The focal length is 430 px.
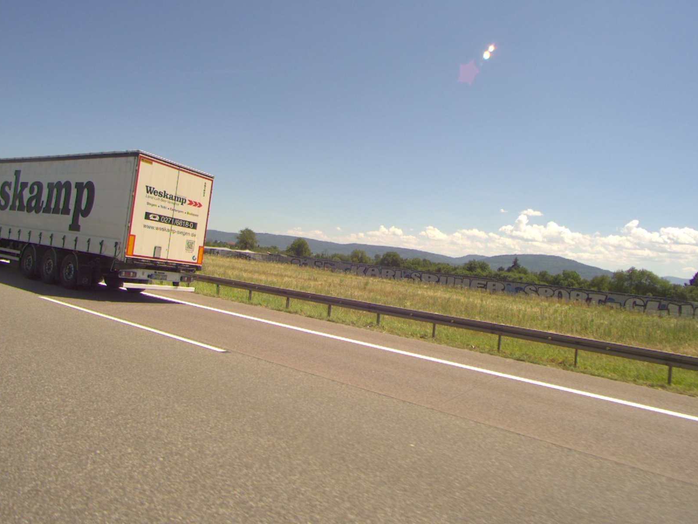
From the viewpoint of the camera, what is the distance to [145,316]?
389 inches

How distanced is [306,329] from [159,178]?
210 inches

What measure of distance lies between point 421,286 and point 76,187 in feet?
153

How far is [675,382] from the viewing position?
11.5m

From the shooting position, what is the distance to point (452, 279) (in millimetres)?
58953

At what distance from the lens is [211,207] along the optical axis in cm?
1263

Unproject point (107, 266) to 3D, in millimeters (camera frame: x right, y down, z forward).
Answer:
(-6963, 134, 12467)

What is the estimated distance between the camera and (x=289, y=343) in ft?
29.2

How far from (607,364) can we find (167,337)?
39.7 ft

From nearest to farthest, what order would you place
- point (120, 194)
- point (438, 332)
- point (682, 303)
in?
point (120, 194) < point (438, 332) < point (682, 303)

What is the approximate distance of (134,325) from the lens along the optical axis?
8566mm

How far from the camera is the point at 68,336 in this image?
6739 millimetres

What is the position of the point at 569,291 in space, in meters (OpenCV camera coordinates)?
(26.13, 3.38, 50.74)

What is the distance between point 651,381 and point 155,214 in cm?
1403

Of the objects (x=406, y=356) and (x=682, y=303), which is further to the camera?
(x=682, y=303)

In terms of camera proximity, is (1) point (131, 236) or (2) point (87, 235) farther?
(2) point (87, 235)

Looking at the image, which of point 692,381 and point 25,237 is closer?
point 692,381

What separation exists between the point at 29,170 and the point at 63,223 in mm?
3327

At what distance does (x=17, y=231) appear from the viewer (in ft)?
49.8

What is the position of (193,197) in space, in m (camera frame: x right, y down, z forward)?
(-4.32, -1.72, 12.10)

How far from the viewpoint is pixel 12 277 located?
14.6m

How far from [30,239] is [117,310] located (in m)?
6.92

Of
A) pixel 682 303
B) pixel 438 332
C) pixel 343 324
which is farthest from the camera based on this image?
pixel 682 303
